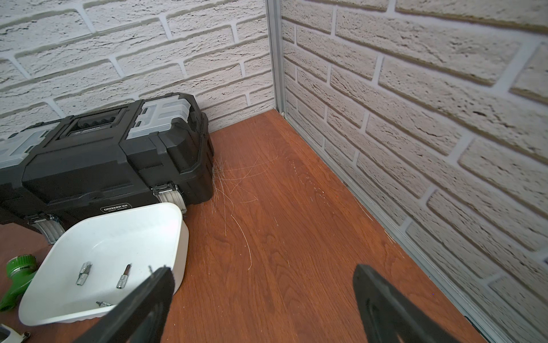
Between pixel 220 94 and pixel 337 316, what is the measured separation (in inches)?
23.07

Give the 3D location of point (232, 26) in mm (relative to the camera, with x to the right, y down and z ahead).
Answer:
(-87, -355, 514)

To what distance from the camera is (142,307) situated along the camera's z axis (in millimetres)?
73

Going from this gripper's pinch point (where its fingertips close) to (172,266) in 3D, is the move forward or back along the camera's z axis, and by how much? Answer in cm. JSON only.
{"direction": "forward", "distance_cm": 20.2}

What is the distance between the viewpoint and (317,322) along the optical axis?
0.923ft

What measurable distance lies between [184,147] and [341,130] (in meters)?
0.339

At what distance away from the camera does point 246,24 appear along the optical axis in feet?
1.711

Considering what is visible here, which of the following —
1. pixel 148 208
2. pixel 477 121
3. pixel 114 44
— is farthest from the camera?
pixel 114 44

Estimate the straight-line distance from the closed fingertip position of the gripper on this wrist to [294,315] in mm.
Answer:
254

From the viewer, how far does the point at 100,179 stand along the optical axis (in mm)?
349

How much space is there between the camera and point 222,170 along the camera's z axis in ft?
1.674

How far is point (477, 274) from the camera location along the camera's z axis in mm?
277

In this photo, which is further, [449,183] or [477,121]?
[449,183]

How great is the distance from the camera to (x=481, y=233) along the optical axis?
250 millimetres

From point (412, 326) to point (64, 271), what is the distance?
528 millimetres

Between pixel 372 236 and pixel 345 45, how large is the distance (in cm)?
32.3

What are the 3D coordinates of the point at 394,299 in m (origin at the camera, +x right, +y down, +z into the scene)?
(0.049, 0.047, 0.073)

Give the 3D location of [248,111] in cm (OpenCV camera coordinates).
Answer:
(-6.0, -18.7, 67.4)

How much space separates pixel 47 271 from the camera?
331 millimetres

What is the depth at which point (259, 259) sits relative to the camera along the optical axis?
350mm

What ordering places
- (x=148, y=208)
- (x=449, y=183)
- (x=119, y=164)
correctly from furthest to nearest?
(x=148, y=208)
(x=119, y=164)
(x=449, y=183)

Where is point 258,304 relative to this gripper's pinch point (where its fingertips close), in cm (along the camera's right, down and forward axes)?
(-1.1, 15.1, 21.1)

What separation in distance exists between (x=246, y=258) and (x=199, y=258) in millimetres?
91

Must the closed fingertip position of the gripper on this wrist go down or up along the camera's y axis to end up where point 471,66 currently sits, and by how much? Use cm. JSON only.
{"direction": "up", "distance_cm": 15.0}

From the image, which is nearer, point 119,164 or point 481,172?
point 481,172

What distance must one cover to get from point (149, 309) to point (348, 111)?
1.385ft

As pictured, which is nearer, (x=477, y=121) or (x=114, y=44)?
(x=477, y=121)
